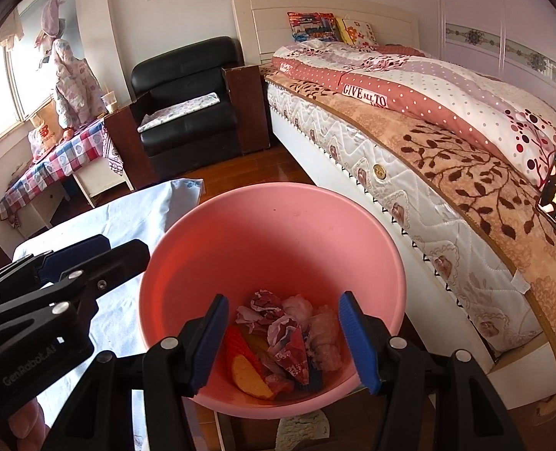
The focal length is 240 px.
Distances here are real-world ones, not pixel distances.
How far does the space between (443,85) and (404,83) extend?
0.09 m

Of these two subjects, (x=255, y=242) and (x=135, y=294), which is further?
(x=255, y=242)

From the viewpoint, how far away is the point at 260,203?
0.27 m

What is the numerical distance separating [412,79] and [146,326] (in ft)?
2.11

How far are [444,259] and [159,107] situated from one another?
1759 millimetres

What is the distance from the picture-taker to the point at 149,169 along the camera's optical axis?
4.099 feet

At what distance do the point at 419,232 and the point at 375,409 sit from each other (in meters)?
0.47

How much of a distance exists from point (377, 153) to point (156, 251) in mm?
483

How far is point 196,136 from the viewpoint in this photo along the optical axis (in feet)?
3.91

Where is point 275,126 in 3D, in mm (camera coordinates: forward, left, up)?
(1273, 16, 568)

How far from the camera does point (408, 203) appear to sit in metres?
0.43

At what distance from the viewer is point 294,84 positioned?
0.81 metres

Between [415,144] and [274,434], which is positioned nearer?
[415,144]

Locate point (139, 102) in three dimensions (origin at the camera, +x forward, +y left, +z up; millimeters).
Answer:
(1111, 836, 750)

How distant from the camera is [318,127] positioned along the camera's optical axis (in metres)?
0.74

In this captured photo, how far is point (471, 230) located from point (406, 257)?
8.50 inches

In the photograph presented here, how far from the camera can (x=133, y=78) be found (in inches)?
49.10

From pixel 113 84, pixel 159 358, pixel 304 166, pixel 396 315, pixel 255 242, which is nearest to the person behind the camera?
pixel 159 358

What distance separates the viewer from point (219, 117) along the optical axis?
1.18 m

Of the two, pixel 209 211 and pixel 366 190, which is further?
pixel 366 190

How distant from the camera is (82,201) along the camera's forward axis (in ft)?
4.68

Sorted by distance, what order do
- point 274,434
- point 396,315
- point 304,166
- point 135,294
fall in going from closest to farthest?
1. point 396,315
2. point 135,294
3. point 274,434
4. point 304,166

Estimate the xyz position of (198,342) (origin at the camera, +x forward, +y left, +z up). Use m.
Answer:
(0.079, 0.031, -0.045)
